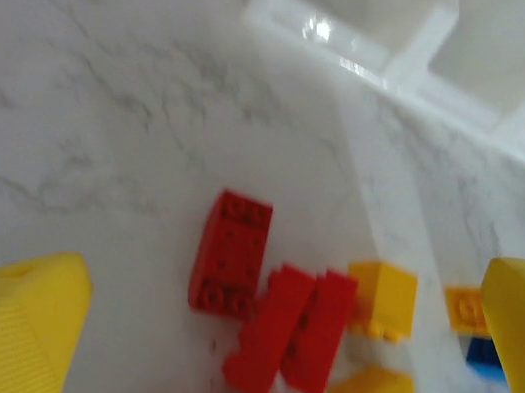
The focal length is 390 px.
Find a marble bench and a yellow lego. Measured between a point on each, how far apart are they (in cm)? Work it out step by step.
Marble bench: at (93, 95), depth ≈ 21.2 cm
Yellow lego: at (383, 300), depth ≈ 23.0 cm
Gap across the image ≈ 20.1 cm
Depth gap = 23.0 - 21.2 = 1.8 cm
Straight-line distance = √(gap across the image² + depth gap²) = √(20.1² + 1.8²) = 20.2 cm
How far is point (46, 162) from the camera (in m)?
0.192
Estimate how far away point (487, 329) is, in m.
0.269
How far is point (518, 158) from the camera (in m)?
0.347
